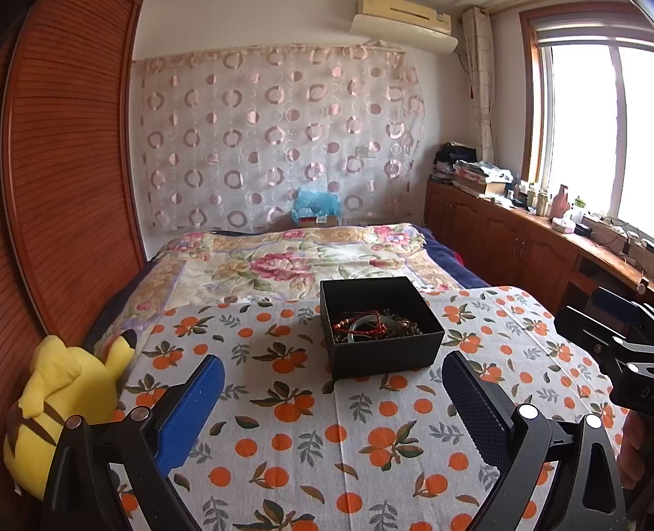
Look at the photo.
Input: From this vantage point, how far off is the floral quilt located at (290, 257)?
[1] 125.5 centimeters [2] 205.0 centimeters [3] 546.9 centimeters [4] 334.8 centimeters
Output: [1] 125.5 centimeters
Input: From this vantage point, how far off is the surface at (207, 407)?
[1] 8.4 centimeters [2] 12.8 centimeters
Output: [1] 8.4 centimeters
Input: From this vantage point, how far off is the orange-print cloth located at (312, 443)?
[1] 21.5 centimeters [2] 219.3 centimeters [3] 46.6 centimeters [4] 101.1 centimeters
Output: [1] 21.5 centimeters
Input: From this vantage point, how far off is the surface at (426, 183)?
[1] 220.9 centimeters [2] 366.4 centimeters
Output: [1] 220.9 centimeters
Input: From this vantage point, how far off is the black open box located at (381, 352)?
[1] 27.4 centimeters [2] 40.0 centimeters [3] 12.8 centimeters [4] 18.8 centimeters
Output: [1] 27.4 centimeters
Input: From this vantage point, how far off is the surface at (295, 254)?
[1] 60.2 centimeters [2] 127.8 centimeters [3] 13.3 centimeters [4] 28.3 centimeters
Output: [2] 127.8 centimeters
